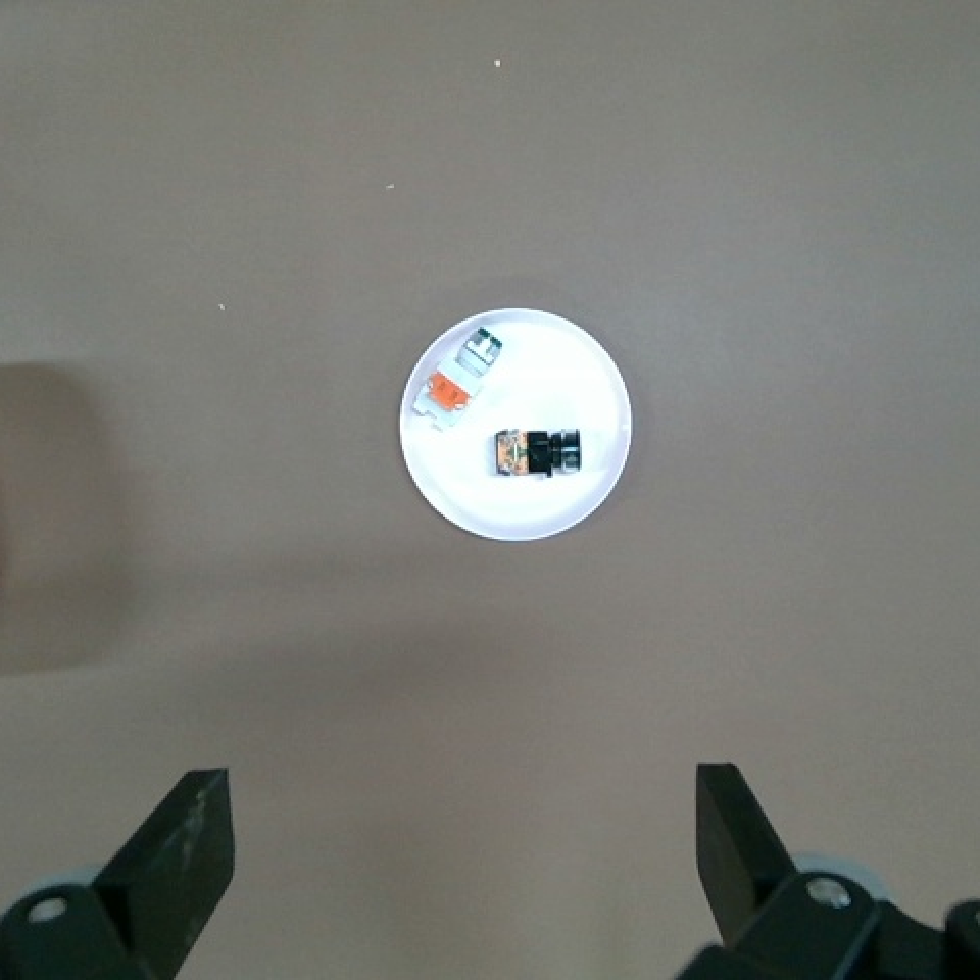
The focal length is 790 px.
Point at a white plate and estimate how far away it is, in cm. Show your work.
Location: (554, 378)
Endpoints: (515, 309), (515, 540)
Span in the image = 540 - 309 = 231 px
Actual span ≈ 18.4 cm
Distance from the camera = focal length × actual span / span in the image = 790 × 18.4 / 231 = 62.9 cm
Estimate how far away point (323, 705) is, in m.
0.67
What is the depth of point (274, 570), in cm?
65.6
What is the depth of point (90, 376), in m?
0.64
